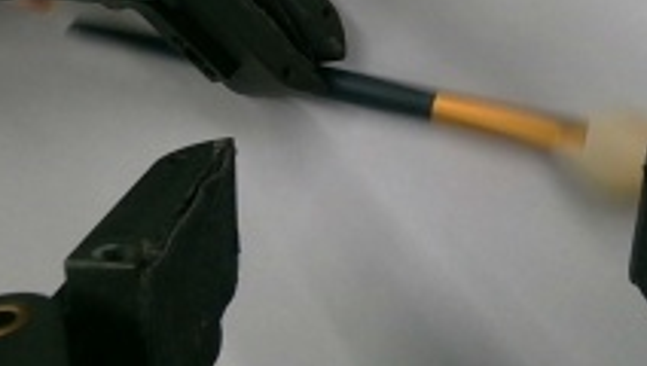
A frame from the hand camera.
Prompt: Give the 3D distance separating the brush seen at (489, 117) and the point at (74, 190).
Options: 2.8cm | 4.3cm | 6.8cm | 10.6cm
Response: 10.6cm

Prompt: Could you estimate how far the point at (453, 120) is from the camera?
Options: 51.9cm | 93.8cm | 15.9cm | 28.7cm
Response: 15.9cm

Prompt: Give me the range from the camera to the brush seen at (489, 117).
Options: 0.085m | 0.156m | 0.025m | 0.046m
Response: 0.156m

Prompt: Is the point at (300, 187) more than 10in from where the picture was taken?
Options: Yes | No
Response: No

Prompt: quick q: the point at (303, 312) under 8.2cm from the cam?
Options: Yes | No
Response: No

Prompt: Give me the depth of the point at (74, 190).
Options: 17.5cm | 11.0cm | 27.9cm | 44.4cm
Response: 17.5cm

